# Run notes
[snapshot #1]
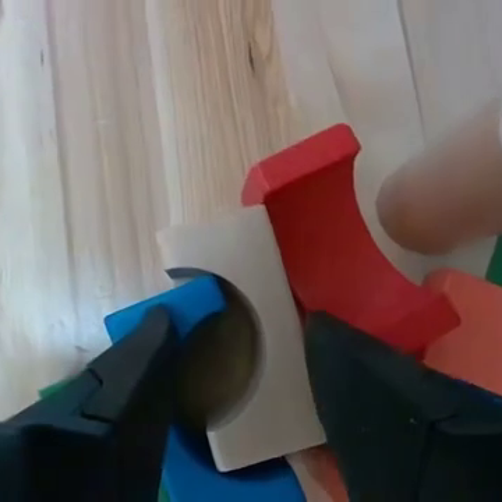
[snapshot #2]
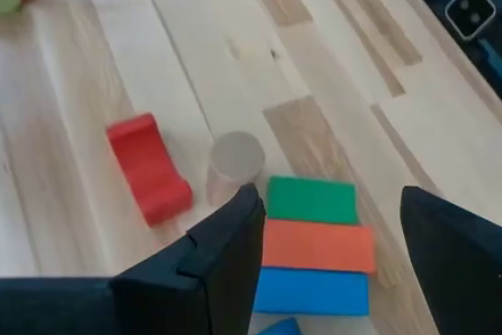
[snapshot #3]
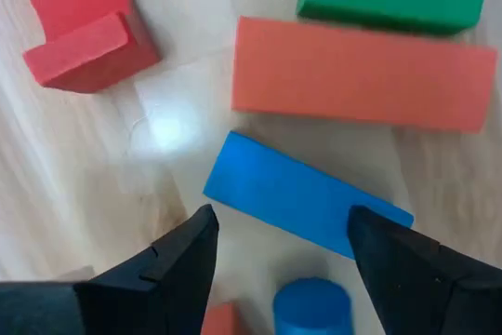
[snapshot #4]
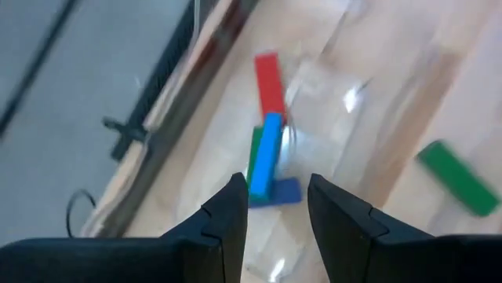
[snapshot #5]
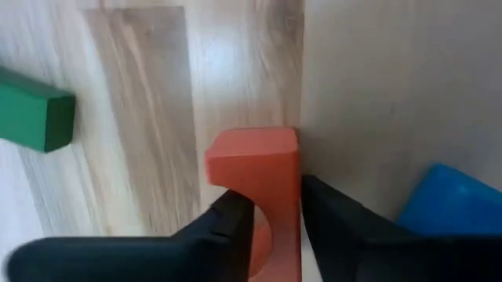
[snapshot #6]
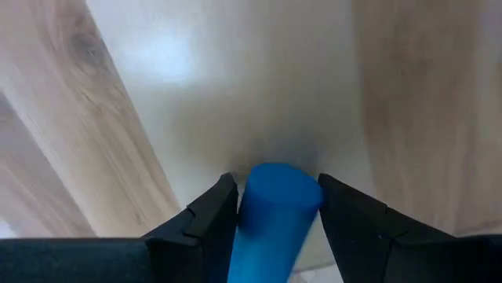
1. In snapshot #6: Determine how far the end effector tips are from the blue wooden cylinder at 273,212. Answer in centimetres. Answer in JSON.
{"value_cm": 2.4}
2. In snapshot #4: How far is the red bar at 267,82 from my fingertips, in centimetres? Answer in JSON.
{"value_cm": 17.0}
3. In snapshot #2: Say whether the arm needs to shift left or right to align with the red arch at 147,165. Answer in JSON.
{"value": "left"}
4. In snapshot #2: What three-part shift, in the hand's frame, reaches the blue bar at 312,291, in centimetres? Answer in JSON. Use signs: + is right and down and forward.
{"right_cm": -0.2, "down_cm": 10.4, "forward_cm": 8.1}
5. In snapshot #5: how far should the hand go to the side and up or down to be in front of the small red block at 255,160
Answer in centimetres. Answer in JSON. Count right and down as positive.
{"right_cm": -0.9, "down_cm": -2.6}
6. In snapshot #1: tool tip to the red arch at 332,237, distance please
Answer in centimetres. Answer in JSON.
{"value_cm": 3.2}
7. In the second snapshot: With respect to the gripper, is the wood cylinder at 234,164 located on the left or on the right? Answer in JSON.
{"value": "left"}
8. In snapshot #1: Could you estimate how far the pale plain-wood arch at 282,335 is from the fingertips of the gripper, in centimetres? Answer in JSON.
{"value_cm": 1.6}
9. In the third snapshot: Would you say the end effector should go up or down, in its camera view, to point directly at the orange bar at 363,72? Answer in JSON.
{"value": "up"}
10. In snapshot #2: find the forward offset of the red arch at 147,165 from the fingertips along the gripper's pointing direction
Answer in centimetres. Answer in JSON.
{"value_cm": 11.7}
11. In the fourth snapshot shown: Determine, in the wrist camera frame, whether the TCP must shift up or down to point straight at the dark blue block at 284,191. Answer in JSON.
{"value": "down"}
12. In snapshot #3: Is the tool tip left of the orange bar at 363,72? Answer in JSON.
{"value": true}
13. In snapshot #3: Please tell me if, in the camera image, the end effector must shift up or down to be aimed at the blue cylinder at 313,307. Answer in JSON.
{"value": "down"}
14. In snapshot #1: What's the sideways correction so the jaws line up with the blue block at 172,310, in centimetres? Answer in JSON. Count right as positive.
{"right_cm": -1.5}
